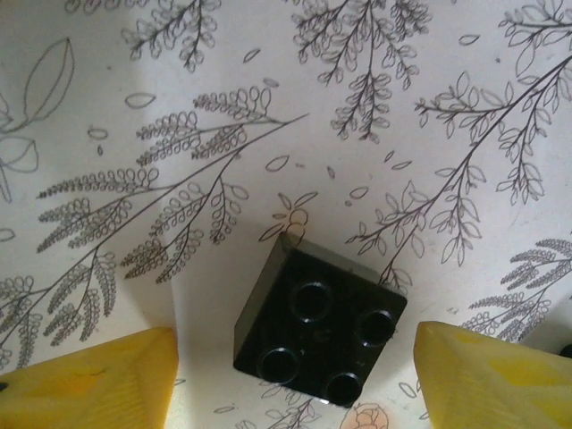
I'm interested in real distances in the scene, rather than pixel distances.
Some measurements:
From point (81, 245) to point (434, 213) it is 3.8 in.
The camera's distance to point (101, 321) comes out to 3.6 in.
As far as I can tell, point (533, 317) is 4.3 in from the camera.
The distance from the camera to point (81, 245) is 3.5 in.
The camera's distance to point (524, 75) comes out to 3.8 in.
